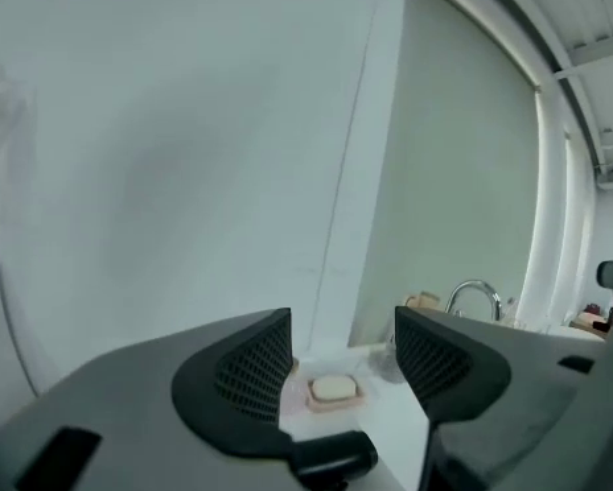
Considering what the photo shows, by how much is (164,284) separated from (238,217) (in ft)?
0.679

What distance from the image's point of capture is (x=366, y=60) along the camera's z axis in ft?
1.139

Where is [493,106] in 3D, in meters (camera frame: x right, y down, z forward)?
(0.998, -0.737, 0.621)

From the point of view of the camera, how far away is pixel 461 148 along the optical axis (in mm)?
627

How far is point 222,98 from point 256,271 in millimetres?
351

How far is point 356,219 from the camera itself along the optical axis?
1.382 ft

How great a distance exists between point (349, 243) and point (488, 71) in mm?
1344

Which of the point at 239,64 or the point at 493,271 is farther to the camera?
the point at 493,271

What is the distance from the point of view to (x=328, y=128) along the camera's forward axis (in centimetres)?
37.2

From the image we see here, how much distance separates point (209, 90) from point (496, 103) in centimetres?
136.8

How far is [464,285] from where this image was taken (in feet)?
1.393

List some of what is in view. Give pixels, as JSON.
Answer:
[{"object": "soap dish", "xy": [330, 404]}, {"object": "hair dryer", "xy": [334, 456]}]

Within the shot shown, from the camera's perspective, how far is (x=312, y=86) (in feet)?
1.136

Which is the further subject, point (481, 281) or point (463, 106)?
point (463, 106)

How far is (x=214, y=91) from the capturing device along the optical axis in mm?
319

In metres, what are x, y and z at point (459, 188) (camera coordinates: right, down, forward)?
(0.633, -0.226, 0.658)

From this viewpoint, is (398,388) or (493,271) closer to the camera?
(398,388)

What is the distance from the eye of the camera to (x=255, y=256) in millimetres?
400
